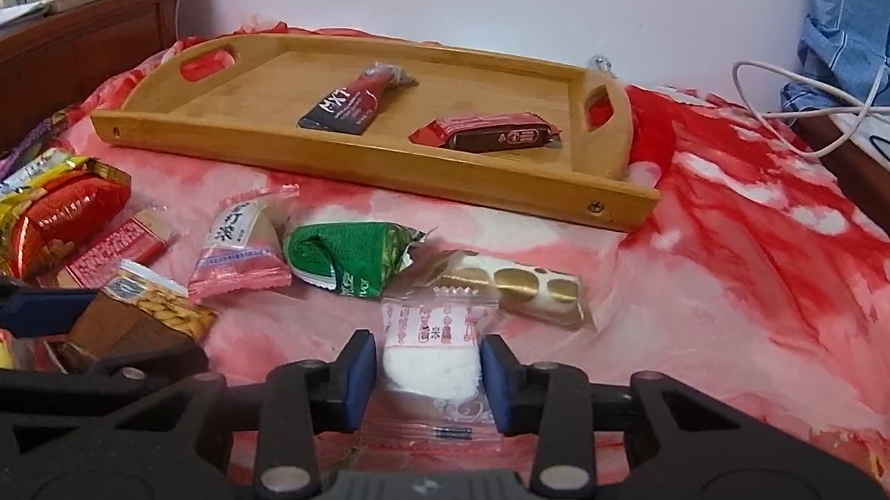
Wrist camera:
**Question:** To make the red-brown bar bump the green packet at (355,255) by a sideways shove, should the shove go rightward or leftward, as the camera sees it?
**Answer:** leftward

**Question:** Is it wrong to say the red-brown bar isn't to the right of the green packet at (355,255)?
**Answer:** yes

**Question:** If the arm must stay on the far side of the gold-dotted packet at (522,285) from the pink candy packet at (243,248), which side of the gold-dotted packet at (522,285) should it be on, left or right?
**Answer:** right

